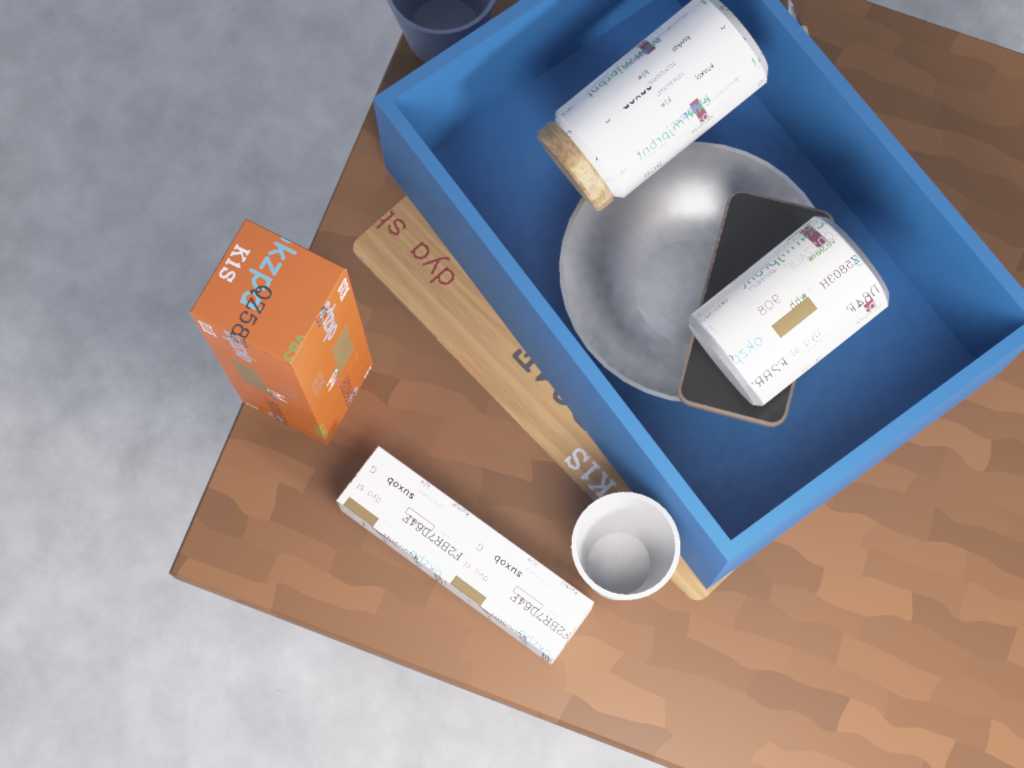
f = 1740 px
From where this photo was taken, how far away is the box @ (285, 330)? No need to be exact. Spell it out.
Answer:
Forty inches.
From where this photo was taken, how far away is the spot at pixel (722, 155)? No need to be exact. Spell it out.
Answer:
Forty-eight inches.
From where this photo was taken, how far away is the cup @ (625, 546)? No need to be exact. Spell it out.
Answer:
Forty-seven inches.
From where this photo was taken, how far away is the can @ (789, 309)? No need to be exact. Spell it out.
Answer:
Forty-two inches.
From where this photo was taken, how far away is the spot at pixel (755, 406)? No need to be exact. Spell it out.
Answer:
Forty-five inches.
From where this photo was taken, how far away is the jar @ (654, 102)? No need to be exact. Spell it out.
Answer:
Forty-four inches.
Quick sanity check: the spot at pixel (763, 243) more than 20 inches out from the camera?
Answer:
Yes.
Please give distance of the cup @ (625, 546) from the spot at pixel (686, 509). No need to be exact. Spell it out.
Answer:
Five inches.
